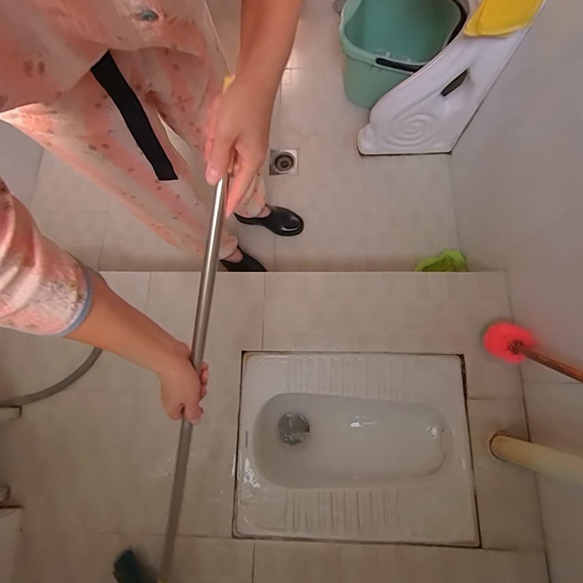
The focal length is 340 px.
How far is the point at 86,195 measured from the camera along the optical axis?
1146 millimetres

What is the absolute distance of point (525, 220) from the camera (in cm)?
81.6

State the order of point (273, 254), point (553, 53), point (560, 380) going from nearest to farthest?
point (560, 380) < point (553, 53) < point (273, 254)

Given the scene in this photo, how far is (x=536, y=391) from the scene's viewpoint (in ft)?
2.422

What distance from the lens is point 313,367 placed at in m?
0.818

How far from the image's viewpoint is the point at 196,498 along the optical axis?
72.7 cm

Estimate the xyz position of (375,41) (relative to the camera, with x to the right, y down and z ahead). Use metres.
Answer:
(0.318, -0.944, 1.278)

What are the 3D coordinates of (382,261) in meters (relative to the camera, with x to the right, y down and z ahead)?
(0.298, -0.098, 1.111)

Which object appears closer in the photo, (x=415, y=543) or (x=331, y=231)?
(x=415, y=543)

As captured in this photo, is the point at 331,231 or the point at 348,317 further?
the point at 331,231

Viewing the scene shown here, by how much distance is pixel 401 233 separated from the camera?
114.0 centimetres

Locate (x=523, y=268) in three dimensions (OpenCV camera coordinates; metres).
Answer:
(0.552, -0.054, 0.806)

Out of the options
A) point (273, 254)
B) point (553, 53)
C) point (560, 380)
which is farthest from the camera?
point (273, 254)

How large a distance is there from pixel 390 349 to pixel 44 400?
842 millimetres

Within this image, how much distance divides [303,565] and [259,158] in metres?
0.807

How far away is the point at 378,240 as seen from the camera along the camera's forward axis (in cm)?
114.2

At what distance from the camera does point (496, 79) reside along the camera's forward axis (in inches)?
35.81

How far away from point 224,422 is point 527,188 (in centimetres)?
92.5

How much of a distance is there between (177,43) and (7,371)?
0.853m

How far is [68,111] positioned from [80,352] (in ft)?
2.236

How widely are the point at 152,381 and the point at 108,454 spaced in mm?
180

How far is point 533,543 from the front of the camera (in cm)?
70.3

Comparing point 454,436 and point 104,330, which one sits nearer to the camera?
point 104,330
